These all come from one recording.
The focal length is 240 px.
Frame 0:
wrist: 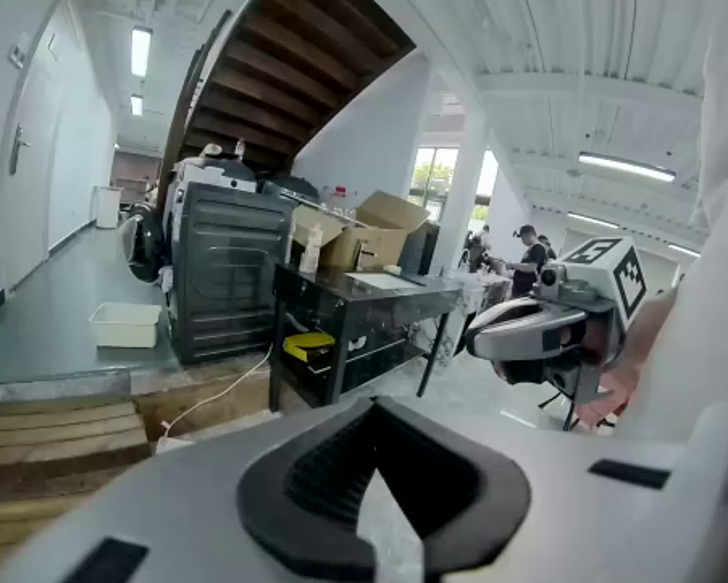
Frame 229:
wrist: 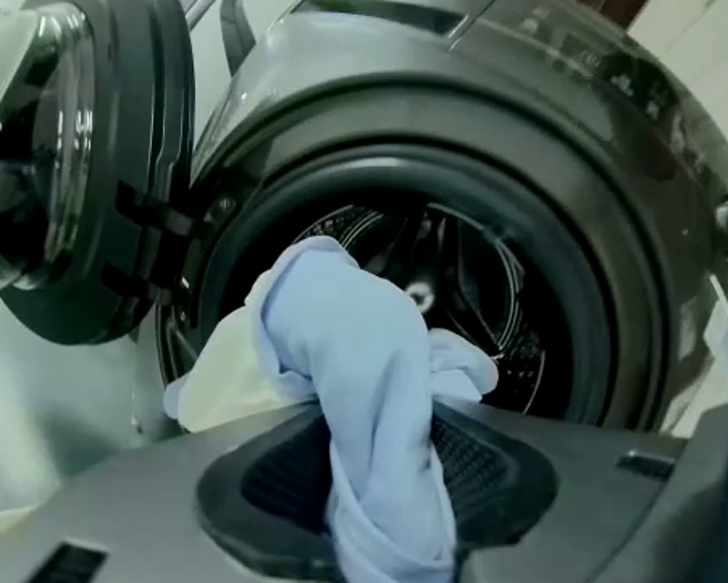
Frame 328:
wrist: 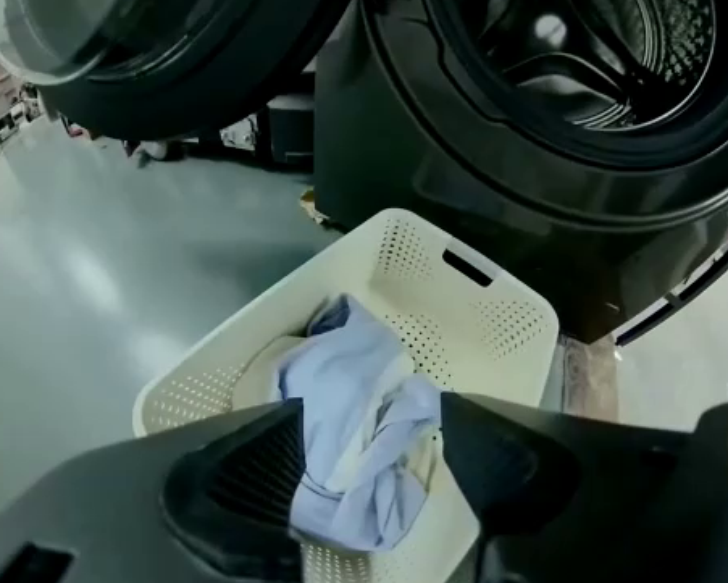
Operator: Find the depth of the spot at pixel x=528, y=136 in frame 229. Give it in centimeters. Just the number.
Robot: 12
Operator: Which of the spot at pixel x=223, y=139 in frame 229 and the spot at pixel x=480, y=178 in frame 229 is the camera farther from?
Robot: spot at pixel x=223, y=139 in frame 229
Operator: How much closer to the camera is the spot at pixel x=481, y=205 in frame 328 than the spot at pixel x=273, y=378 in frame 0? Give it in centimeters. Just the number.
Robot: 98
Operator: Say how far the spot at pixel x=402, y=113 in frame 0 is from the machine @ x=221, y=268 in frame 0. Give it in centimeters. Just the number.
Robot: 188
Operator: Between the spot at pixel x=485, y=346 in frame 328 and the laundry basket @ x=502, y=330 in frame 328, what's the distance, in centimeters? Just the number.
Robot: 4
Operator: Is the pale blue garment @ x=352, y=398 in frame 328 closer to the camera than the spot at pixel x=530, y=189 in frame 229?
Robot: no
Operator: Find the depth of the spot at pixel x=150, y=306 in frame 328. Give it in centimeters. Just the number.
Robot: 34
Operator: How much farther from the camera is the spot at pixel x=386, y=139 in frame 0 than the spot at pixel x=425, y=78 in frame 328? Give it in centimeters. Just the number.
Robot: 168
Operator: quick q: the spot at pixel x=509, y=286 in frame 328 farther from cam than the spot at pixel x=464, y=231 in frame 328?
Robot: no
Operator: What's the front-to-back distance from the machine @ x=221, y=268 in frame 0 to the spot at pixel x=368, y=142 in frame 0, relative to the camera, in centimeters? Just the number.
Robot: 97
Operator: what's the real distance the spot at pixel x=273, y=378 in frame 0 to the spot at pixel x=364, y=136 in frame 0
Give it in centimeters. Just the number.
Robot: 213
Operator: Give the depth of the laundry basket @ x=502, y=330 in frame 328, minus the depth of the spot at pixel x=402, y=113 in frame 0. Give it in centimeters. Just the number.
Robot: -146
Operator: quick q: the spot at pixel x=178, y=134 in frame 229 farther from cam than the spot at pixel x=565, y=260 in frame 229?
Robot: yes
